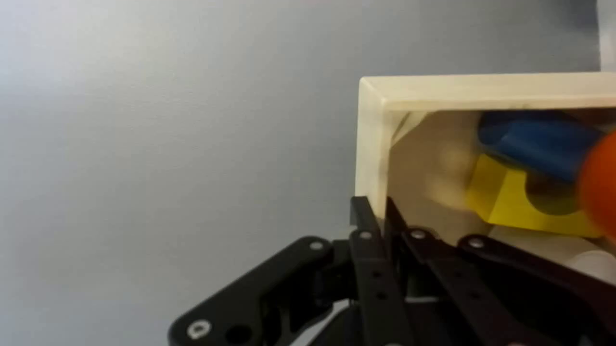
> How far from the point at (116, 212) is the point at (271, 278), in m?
0.376 m
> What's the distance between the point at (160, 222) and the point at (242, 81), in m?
0.191 m
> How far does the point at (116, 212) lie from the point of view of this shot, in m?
0.410 m
